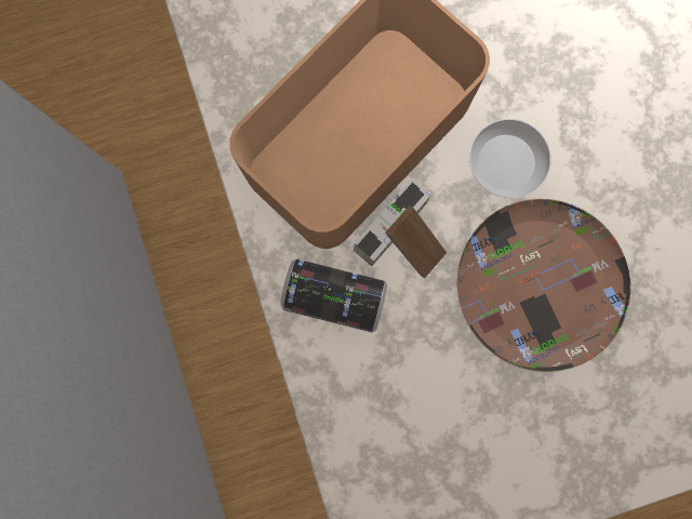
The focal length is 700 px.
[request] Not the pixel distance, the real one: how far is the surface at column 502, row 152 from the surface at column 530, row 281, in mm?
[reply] 172
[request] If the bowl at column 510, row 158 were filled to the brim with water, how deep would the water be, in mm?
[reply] 21
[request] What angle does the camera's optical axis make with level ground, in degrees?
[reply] 83
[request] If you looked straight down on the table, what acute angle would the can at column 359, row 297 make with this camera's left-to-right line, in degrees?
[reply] 14
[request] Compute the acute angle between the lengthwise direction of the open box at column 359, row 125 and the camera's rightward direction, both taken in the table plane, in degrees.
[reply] 47
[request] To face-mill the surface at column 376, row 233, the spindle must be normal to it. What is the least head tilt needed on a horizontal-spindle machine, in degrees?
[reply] 90
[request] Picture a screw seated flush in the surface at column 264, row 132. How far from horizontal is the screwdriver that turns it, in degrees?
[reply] 0
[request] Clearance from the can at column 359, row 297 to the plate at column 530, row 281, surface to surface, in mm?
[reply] 88
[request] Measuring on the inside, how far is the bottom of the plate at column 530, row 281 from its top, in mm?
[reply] 20
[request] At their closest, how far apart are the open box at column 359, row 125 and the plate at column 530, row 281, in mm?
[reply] 113
